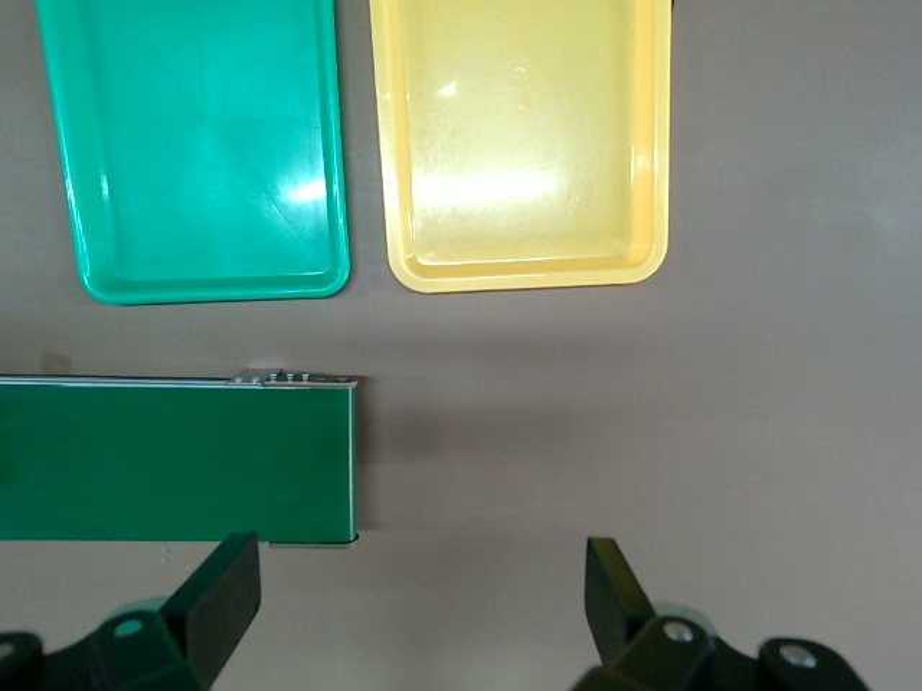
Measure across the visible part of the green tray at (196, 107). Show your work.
True size ≈ 25.0 cm
Edges: (63, 156), (340, 139)
Size in the image = √((340 − 63)² + (156 − 139)²) = 278 px
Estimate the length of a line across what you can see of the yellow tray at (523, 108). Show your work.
True size ≈ 26.5 cm
Edges: (381, 146), (667, 146)
Size in the image = 667 − 381 = 286 px
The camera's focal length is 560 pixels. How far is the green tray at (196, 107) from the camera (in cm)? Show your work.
Distance = focal length × true size / size in the image = 560 × 25.0 / 278 = 50.4 cm
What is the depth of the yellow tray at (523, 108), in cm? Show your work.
Distance = focal length × true size / size in the image = 560 × 26.5 / 286 = 51.9 cm
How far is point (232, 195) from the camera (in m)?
0.530
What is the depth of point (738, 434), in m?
0.588
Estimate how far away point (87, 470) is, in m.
0.499
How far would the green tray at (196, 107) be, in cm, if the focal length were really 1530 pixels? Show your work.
Distance = focal length × true size / size in the image = 1530 × 25.0 / 278 = 137.6 cm
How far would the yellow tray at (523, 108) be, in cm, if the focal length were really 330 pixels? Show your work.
Distance = focal length × true size / size in the image = 330 × 26.5 / 286 = 30.6 cm
